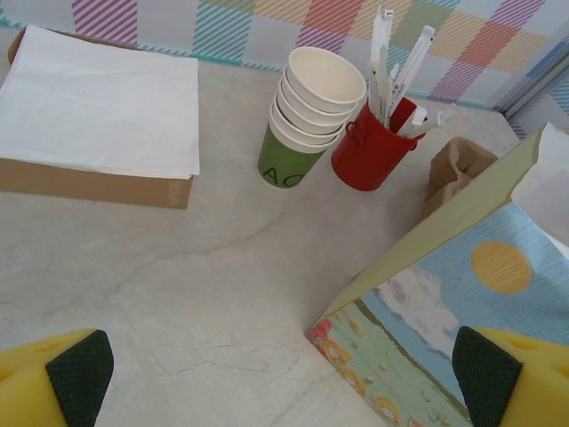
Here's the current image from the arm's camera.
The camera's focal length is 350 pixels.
1. From the camera, how far is the table at (x=179, y=284)? A rough figure will do.
37 centimeters
2. Which of point (x=376, y=169) and the brown box at (x=89, y=182) is at the greater distance from the camera?
point (x=376, y=169)
3. Depth to point (x=106, y=221), please. A rough figure will do.
38 centimeters
4. Let me know the depth of point (x=78, y=210). A rough figure will do.
38 centimeters
